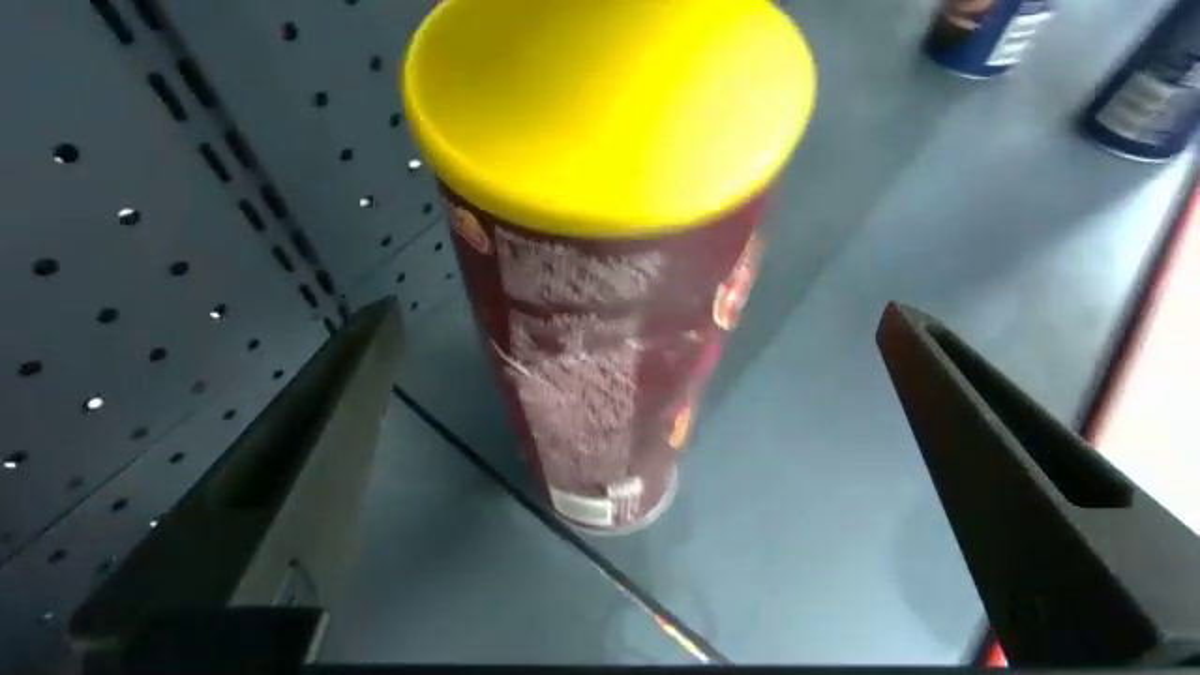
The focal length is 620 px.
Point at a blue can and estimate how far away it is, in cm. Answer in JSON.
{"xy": [972, 57], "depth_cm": 42.0}
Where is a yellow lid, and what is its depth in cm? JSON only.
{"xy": [610, 113], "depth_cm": 10.5}
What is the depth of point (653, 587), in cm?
25.9
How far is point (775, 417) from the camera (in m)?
0.299
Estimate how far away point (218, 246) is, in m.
0.223
